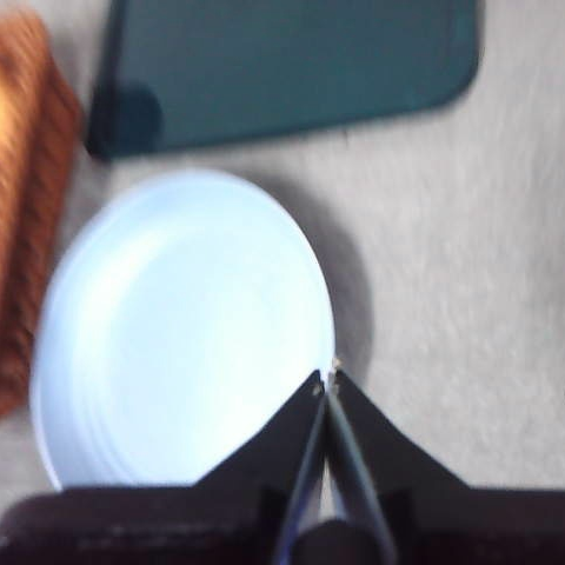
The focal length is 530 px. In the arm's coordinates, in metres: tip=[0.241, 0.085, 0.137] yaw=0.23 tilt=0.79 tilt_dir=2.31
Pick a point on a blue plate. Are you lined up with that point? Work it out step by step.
Blue plate: at (177, 331)
Where the gripper would land if it went straight down: (455, 427)
Error right in the image ~ -0.152 m
Error up in the image ~ 0.052 m
Image right, in the arm's axes = (cos(yaw), sin(yaw)) = (cos(0.23), sin(0.23)) = (0.974, 0.228)
Image up, in the arm's axes = (-sin(yaw), cos(yaw)) = (-0.228, 0.974)
Move = error right * image right + error up * image up = -0.152 * (0.974, 0.228) + 0.052 * (-0.228, 0.974) = (-0.160, 0.016) m
New position = tip + move = (0.241, 0.085) + (-0.160, 0.016) = (0.081, 0.101) m
Length of the move = sqrt((-0.160)**2 + 0.016**2) = 0.161 m
Lined up (within 0.02 m)? 0.161 >= 0.02, so no
